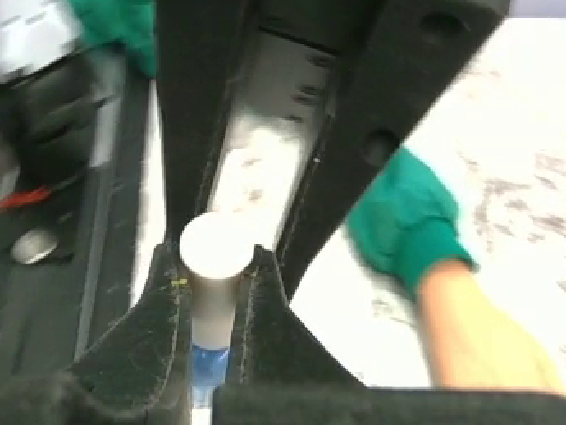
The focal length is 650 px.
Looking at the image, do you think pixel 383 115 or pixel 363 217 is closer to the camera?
pixel 383 115

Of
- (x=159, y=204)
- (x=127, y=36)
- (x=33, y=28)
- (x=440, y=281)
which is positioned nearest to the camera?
(x=33, y=28)

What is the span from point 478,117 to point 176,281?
596 millimetres

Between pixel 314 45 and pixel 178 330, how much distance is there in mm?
85

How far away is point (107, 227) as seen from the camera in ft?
1.82

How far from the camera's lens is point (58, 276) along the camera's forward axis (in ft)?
1.71

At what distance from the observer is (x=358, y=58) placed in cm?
13.1

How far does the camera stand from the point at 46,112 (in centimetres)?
48.2

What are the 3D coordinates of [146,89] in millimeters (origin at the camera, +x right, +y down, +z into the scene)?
(-145, -131, 673)

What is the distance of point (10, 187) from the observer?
0.57 metres

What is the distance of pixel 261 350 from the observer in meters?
0.09

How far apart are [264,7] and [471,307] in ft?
1.23

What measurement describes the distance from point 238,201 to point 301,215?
1.397 feet

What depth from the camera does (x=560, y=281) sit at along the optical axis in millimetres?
544

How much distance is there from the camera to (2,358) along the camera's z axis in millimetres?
469

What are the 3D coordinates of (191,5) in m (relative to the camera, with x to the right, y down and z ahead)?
(-0.019, -0.042, 0.127)

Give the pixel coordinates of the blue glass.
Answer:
(209, 368)

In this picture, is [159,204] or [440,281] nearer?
[440,281]
